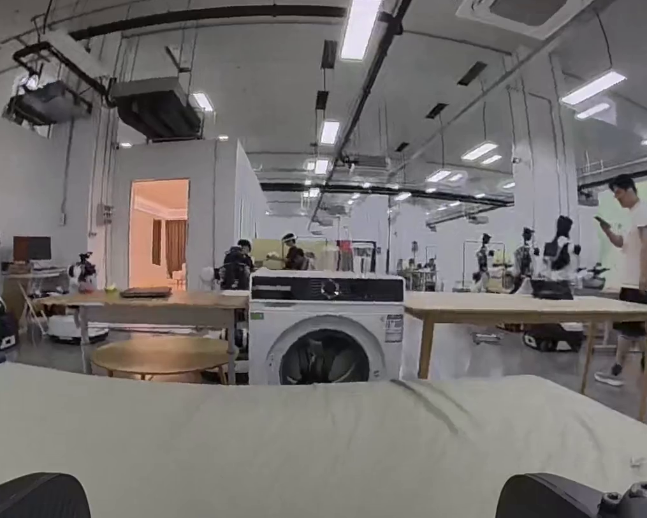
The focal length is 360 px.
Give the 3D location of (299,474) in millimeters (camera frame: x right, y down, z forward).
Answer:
(-30, 316, 468)

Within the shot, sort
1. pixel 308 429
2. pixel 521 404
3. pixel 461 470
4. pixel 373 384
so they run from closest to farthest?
pixel 461 470, pixel 308 429, pixel 521 404, pixel 373 384

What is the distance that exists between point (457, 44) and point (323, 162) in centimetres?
401.8

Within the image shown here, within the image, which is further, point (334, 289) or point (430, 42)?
point (430, 42)

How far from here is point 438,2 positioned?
186.31 inches

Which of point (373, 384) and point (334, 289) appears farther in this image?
point (334, 289)

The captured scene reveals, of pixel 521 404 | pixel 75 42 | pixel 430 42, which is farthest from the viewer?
pixel 430 42

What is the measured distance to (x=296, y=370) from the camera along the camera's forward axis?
4.399 feet

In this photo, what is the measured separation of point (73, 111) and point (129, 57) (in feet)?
4.95

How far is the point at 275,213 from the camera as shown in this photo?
8.21 metres

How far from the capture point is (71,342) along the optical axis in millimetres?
3171

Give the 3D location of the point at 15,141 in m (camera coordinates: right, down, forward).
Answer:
(-4.581, -1.967, 4.007)

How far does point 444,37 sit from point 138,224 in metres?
6.72

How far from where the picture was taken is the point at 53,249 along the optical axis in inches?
193.77

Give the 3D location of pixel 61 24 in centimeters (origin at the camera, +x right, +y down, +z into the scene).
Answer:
(-370.9, -364.1, 370.9)

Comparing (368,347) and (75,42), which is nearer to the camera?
(368,347)

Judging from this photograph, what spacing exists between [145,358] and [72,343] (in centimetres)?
247.0

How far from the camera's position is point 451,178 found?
8074mm

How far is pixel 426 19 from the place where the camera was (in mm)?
5242

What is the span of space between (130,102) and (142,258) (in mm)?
2991

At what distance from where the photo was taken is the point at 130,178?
231.39 inches

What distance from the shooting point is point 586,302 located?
1.72 meters

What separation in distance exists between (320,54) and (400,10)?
12.183 feet
